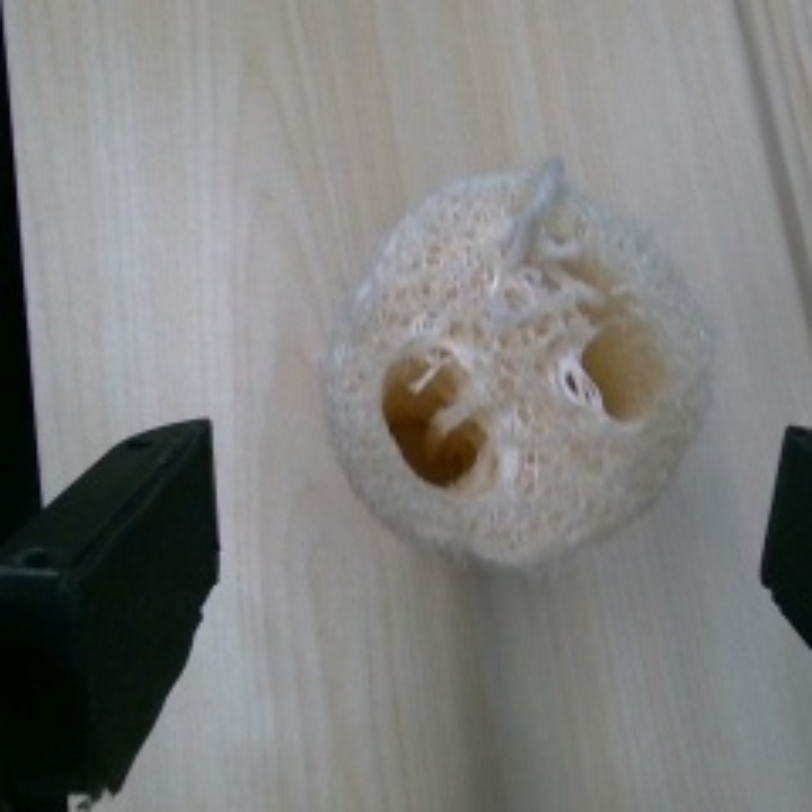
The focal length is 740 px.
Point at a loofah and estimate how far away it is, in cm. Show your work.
Position in the image: (515, 363)
Edge pixels: (393, 526), (635, 226)
Span in pixels = sqrt((635 - 393)^2 + (526 - 226)^2) = 385 px
Real span ≈ 6.0 cm
Depth = focal length * real span / span in pixels = 740 * 6.0 / 385 = 11.5 cm
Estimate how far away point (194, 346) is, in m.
0.199
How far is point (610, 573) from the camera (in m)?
0.188
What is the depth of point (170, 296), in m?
0.201
